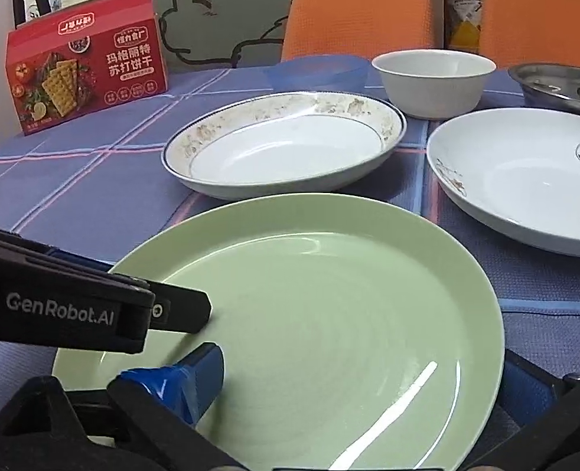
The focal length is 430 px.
1. Tell me which of point column 391, row 16 and point column 540, row 171 is more distant from the lens. Reply in plain English.
Point column 391, row 16 is further.
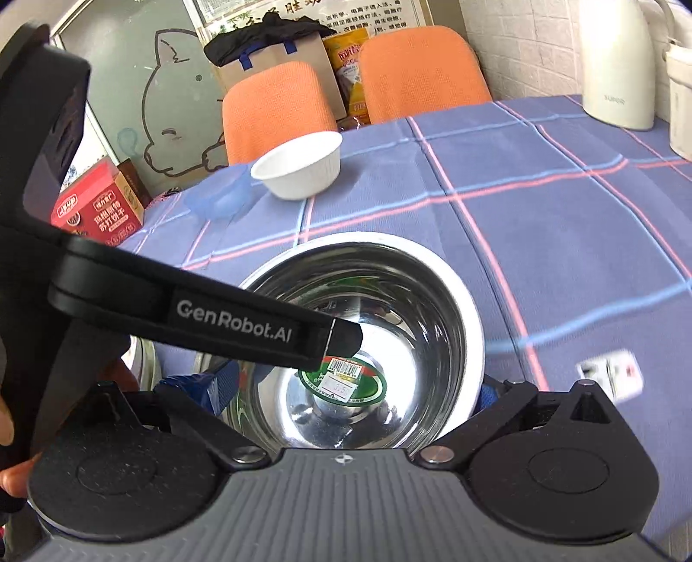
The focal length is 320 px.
2. Tell me which of point column 283, row 38 and point column 422, row 367 is more distant from the lens. Reply in plain English.
Point column 283, row 38 is further.
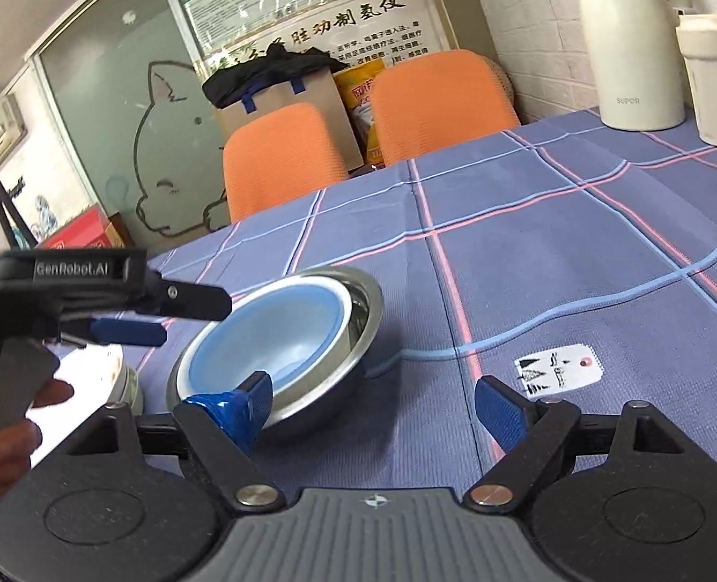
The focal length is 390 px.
3. Tell me which of point column 552, row 101 and point column 292, row 58 is more distant from the lens. Reply in plain English.
Point column 292, row 58 is further.
